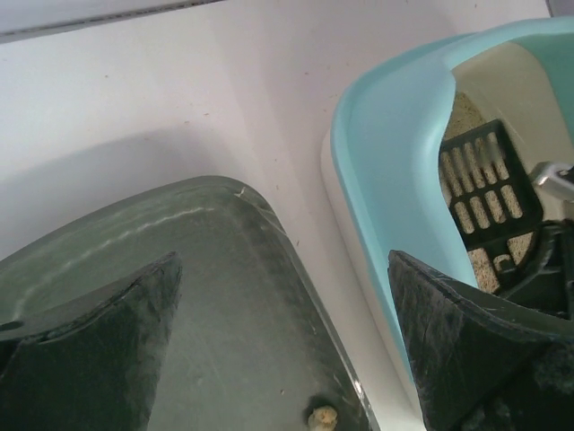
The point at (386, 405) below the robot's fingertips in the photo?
yes
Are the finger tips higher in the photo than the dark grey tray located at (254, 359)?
yes
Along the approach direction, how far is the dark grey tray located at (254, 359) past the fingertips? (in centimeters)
3.6 cm
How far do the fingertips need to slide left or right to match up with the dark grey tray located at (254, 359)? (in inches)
left: 1.3 in
